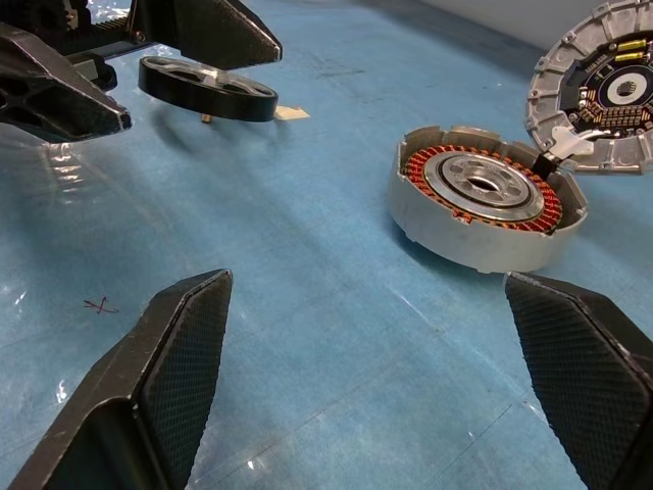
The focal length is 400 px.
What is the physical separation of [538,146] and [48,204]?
9.95 inches

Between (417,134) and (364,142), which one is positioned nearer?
(417,134)

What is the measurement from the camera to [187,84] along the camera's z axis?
0.698ft

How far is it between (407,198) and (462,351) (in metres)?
0.072

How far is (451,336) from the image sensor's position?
0.161 m

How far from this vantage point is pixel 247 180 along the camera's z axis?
220mm

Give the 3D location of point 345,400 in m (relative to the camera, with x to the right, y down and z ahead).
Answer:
(0.008, 0.052, 0.137)

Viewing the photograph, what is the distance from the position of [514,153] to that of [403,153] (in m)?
0.070

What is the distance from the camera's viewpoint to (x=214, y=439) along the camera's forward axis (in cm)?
12.4

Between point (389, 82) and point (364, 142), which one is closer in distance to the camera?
point (364, 142)

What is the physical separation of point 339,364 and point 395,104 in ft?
0.816

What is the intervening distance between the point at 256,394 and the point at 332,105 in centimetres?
23.6

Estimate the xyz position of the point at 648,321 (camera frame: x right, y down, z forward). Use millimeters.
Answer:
(150, 33, 181)

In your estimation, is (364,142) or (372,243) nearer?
(372,243)

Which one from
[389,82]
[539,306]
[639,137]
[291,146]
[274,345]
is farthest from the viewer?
[389,82]

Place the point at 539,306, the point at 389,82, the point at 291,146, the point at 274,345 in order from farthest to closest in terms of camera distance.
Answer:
the point at 389,82
the point at 291,146
the point at 274,345
the point at 539,306

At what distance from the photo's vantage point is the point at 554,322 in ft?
0.269

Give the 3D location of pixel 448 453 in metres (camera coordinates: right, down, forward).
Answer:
(0.041, 0.066, 0.128)

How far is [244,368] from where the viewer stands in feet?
0.466

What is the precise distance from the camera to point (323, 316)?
0.529 ft

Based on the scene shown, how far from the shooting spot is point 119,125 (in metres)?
0.113

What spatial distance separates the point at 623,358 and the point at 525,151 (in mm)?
186

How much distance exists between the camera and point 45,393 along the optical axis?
12.5 cm
